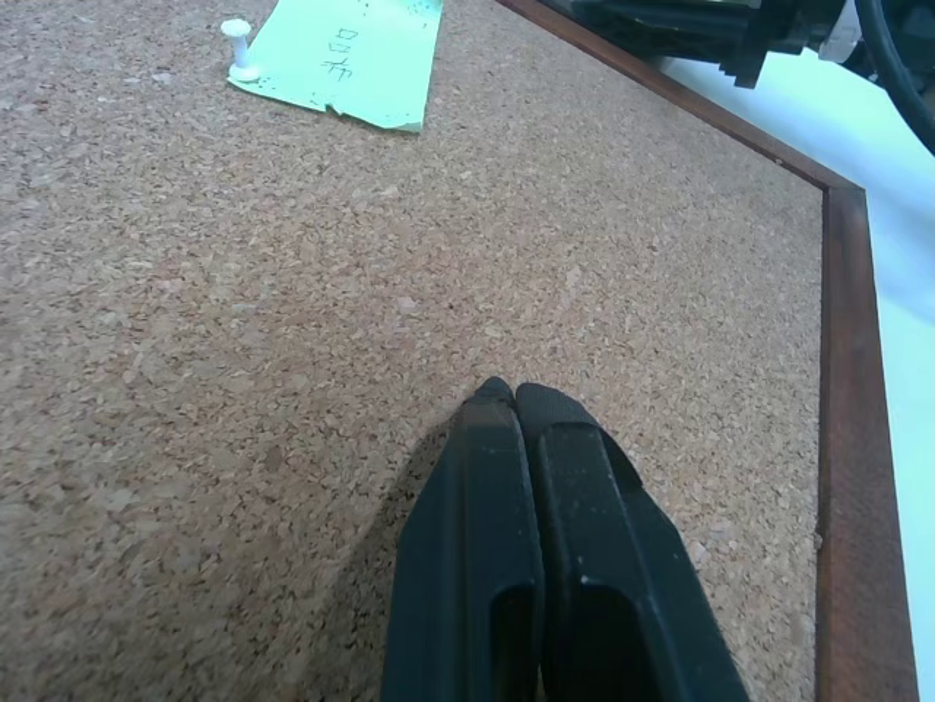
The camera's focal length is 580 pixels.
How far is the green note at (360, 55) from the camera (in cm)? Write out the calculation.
Real size: about 5.2 cm
Edge pixels: (256, 38), (430, 67)
Size in the image = sqrt((430 - 256)^2 + (67 - 38)^2) = 176 px
Distance = focal length * real size / size in the image = 580 * 5.2 / 176 = 17.1 cm
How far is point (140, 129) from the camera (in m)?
0.122
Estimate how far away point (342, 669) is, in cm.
7.4
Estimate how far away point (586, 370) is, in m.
0.122
